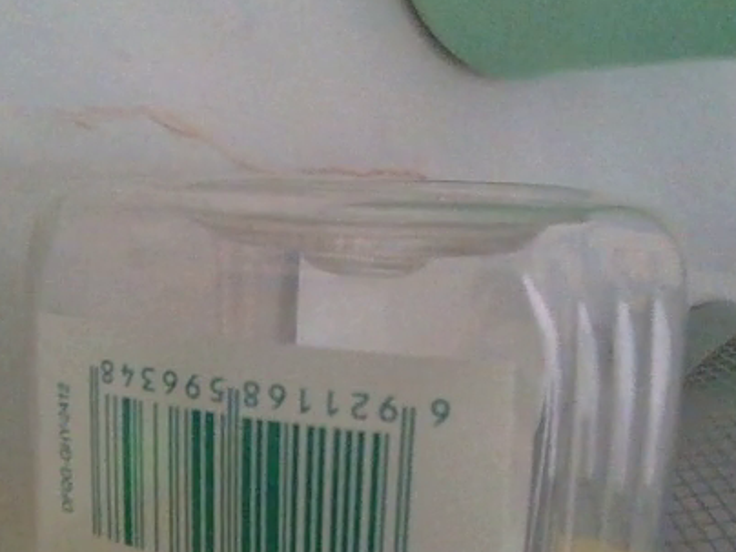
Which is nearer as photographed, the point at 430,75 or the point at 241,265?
the point at 241,265

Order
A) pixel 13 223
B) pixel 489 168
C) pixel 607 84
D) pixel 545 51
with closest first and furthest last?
pixel 13 223 → pixel 545 51 → pixel 489 168 → pixel 607 84

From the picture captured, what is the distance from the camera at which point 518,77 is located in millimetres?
133

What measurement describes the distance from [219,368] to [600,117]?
132mm

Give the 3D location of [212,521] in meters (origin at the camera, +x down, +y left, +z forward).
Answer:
(0.019, 0.012, 0.055)

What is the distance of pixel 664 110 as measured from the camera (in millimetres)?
181

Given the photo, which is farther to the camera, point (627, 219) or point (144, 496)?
point (627, 219)

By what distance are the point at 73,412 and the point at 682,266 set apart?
171mm

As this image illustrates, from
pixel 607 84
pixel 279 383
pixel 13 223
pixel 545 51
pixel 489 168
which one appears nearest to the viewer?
pixel 279 383

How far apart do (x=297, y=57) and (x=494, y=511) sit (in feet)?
0.26

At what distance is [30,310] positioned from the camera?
8.8 centimetres

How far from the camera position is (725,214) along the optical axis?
21.3 centimetres

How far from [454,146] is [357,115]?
0.02m

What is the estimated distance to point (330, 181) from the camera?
0.12 metres

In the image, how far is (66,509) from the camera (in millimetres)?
58

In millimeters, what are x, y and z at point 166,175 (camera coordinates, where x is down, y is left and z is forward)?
(-14, 28, 98)

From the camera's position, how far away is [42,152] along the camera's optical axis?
87 mm

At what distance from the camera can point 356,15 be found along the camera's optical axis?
0.379 ft

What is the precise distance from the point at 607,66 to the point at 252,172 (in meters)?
0.06

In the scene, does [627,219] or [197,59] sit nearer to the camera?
[197,59]

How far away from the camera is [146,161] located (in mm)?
96

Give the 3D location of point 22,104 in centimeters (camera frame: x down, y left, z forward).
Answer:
(-2.1, 4.1, 8.4)

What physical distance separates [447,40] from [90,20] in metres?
0.06
